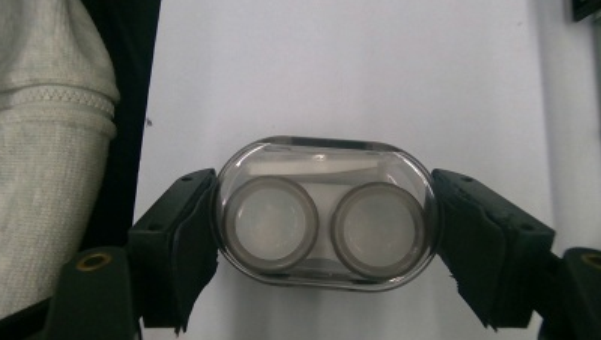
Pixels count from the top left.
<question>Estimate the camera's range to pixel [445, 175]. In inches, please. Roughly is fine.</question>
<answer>3 inches.</answer>
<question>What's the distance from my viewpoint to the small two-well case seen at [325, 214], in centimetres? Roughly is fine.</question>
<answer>8 centimetres.</answer>
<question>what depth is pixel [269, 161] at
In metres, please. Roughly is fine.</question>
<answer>0.09 metres.</answer>
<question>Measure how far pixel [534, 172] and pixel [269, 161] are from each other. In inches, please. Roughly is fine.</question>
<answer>4 inches.</answer>
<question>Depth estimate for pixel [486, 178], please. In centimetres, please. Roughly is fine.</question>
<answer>13 centimetres.</answer>
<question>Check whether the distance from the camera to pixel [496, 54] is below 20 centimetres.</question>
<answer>Yes.</answer>
